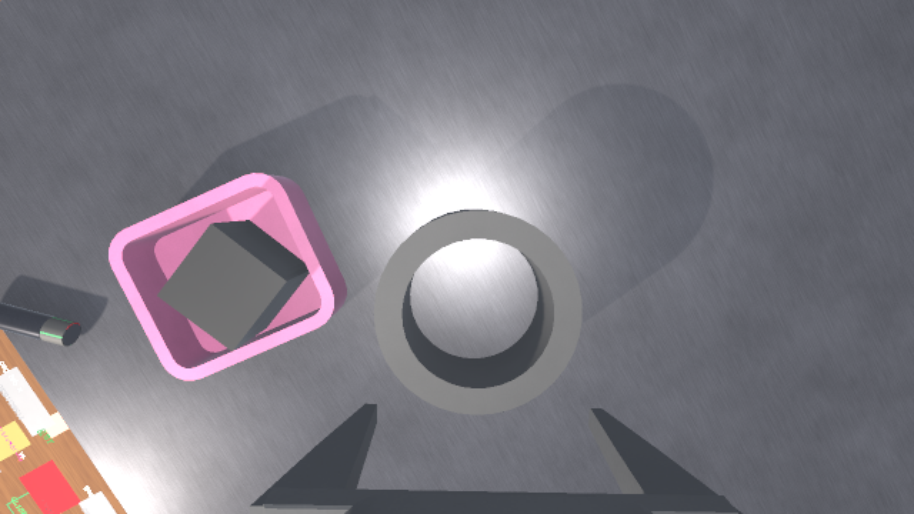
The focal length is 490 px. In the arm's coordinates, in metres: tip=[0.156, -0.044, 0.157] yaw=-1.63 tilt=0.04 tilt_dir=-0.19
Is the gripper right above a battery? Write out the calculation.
Battery: at (39, 326)
Spot straight below the gripper: (467, 309)
Gap right in the image ≈ -0.243 m
Gap up in the image ≈ -0.011 m
Image right, in the arm's axes = (cos(yaw), sin(yaw)) = (cos(-1.63), sin(-1.63)) = (-0.059, -0.998)
Image up, in the arm's axes = (-sin(yaw), cos(yaw)) = (0.998, -0.059)
Move = gap right · image right + gap up · image up = -0.243 · (-0.059, -0.998) + (-0.011) · (0.998, -0.059) = (0.003, 0.243) m
Goal = tip + move = (0.156, -0.044) + (0.003, 0.243) = (0.159, 0.199) m
Distance to move = √(0.003² + 0.243²) = 0.243 m
Lined up (within 0.02 m)? 0.243 ≥ 0.02, so no
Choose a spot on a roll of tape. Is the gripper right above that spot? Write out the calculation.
Roll of tape: at (503, 369)
Spot straight below the gripper: (467, 309)
Gap right in the image ≈ 0.020 m
Gap up in the image ≈ -0.027 m
Image right, in the arm's axes = (cos(yaw), sin(yaw)) = (cos(-1.63), sin(-1.63)) = (-0.059, -0.998)
Image up, in the arm's axes = (-sin(yaw), cos(yaw)) = (0.998, -0.059)
Move = gap right · image right + gap up · image up = 0.020 · (-0.059, -0.998) + (-0.027) · (0.998, -0.059) = (-0.028, -0.018) m
Goal = tip + move = (0.156, -0.044) + (-0.028, -0.018) = (0.128, -0.062) m
Distance to move = √((-0.028)² + (-0.018)²) = 0.033 m
Lined up (within 0.02 m)? 0.033 ≥ 0.02, so no
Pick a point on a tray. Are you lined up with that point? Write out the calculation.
Tray: at (177, 233)
Spot straight below the gripper: (467, 309)
Gap right in the image ≈ -0.169 m
Gap up in the image ≈ 0.042 m
Image right, in the arm's axes = (cos(yaw), sin(yaw)) = (cos(-1.63), sin(-1.63)) = (-0.059, -0.998)
Image up, in the arm's axes = (-sin(yaw), cos(yaw)) = (0.998, -0.059)
Move = gap right · image right + gap up · image up = -0.169 · (-0.059, -0.998) + 0.042 · (0.998, -0.059) = (0.052, 0.166) m
Goal = tip + move = (0.156, -0.044) + (0.052, 0.166) = (0.208, 0.122) m
Distance to move = √(0.052² + 0.166²) = 0.174 m
Lined up (within 0.02 m)? 0.174 ≥ 0.02, so no
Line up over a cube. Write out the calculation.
Cube: at (234, 281)
Spot straight below the gripper: (467, 309)
Gap right in the image ≈ -0.117 m
Gap up in the image ≈ 0.022 m
Image right, in the arm's axes = (cos(yaw), sin(yaw)) = (cos(-1.63), sin(-1.63)) = (-0.059, -0.998)
Image up, in the arm's axes = (-sin(yaw), cos(yaw)) = (0.998, -0.059)
Move = gap right · image right + gap up · image up = -0.117 · (-0.059, -0.998) + 0.022 · (0.998, -0.059) = (0.029, 0.115) m
Goal = tip + move = (0.156, -0.044) + (0.029, 0.115) = (0.185, 0.071) m
Distance to move = √(0.029² + 0.115²) = 0.119 m
Lined up to begin with (within 0.02 m)? 0.119 ≥ 0.02, so no
